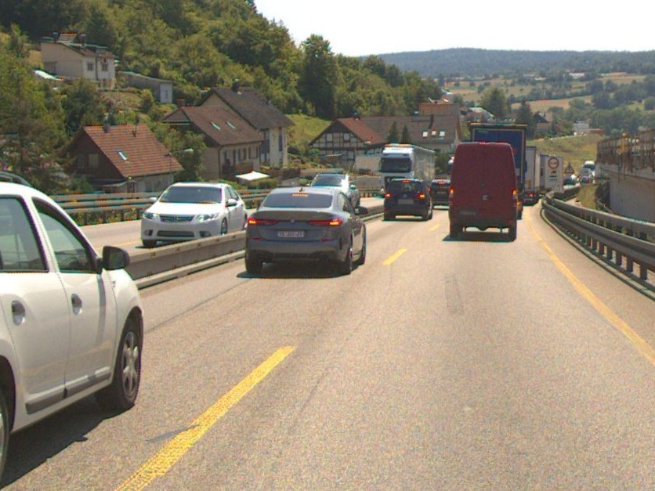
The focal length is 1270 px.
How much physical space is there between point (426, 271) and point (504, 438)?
14.9 metres

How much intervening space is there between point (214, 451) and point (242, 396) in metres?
1.95

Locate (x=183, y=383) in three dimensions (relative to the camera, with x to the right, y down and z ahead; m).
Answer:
(-1.09, 1.00, 9.91)

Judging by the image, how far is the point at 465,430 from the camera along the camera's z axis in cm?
795

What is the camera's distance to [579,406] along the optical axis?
29.5ft

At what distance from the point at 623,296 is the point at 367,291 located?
367 centimetres

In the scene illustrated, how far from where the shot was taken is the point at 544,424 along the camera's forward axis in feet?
27.0

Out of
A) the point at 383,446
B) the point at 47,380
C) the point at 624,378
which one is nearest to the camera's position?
the point at 47,380

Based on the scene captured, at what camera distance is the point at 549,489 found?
21.3 ft

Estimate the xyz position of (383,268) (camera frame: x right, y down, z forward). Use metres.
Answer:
(1.03, 0.41, 23.27)

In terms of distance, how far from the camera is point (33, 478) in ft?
22.3

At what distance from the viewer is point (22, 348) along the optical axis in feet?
21.5

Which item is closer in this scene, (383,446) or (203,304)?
(383,446)

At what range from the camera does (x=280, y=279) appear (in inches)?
804

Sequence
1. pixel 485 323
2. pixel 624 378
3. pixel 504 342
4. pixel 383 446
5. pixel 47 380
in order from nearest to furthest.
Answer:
pixel 47 380 < pixel 383 446 < pixel 624 378 < pixel 504 342 < pixel 485 323

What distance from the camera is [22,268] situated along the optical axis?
6729mm

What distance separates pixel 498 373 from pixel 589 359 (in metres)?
1.21

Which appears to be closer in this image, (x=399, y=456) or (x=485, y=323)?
(x=399, y=456)

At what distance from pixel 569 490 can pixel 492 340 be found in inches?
254

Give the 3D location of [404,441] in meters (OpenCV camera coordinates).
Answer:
(0.47, 1.13, 7.71)

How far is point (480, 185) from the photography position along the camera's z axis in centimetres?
3497

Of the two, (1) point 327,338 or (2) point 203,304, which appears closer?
(1) point 327,338

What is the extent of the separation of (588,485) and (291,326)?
24.6 feet
